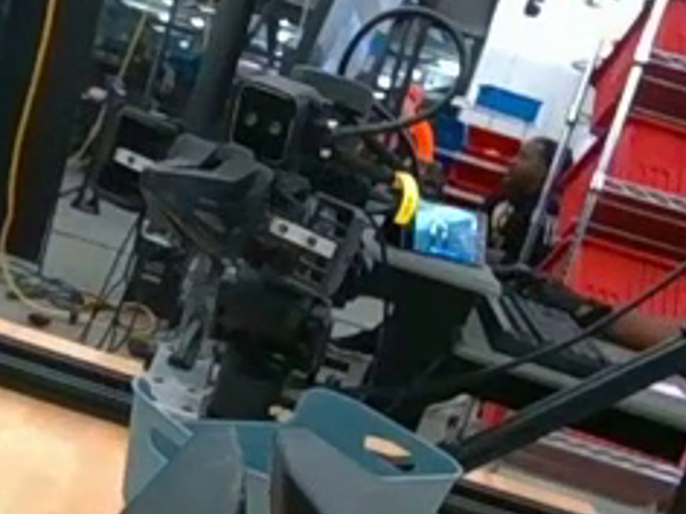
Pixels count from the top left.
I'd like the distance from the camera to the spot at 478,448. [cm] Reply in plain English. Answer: As far as I can tell, the spot at 478,448 is 82.6 cm from the camera.
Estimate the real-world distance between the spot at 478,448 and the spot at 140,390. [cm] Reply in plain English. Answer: The spot at 478,448 and the spot at 140,390 are 35.3 cm apart.
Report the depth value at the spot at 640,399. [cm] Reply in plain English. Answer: Relative to the camera, the spot at 640,399 sits at a depth of 115.6 cm.
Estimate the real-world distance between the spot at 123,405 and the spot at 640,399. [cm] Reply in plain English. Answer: The spot at 123,405 and the spot at 640,399 sit about 67.1 cm from each other.
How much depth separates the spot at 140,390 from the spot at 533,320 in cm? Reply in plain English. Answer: The additional distance from the camera to the spot at 533,320, beyond the spot at 140,390, is 73.0 cm.
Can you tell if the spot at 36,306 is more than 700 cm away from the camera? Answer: no
